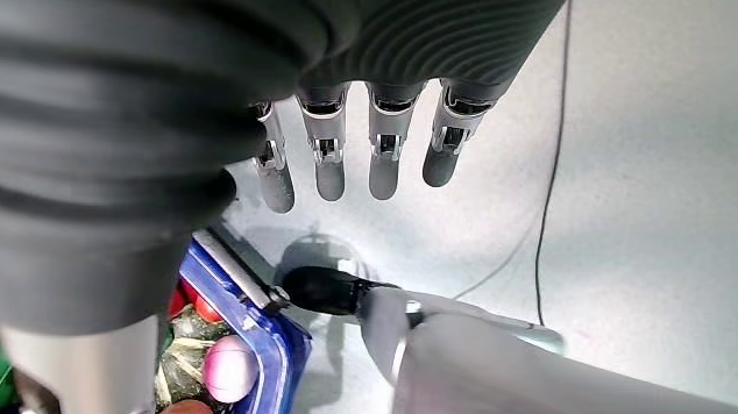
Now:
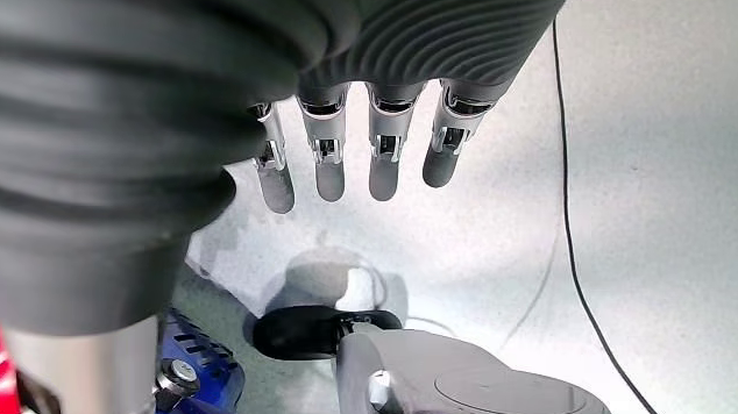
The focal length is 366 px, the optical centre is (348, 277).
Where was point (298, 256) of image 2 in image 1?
[321, 233]
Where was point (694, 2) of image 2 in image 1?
[697, 28]
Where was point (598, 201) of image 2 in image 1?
[591, 204]
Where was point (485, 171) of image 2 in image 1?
[493, 169]
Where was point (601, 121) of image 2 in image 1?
[600, 132]
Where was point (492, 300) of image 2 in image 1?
[489, 284]
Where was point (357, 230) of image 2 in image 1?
[375, 214]
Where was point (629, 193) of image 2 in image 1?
[618, 199]
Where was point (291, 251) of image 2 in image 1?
[316, 228]
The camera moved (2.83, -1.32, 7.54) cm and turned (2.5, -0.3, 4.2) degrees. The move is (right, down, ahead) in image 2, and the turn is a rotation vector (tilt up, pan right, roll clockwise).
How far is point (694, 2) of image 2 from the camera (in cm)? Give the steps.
Same point in image 1: (697, 28)
Lens distortion: too large to triangulate
Depth by eye: about 60.0 cm
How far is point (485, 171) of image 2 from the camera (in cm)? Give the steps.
Same point in image 1: (493, 169)
Lens distortion: small
Without the rotation = (493, 169) rotated by (-2.5, 0.3, -4.2) degrees = (486, 176)
Disparity in y = 176 - 171 = 5 px, too small to triangulate
Depth by eye: about 56.6 cm
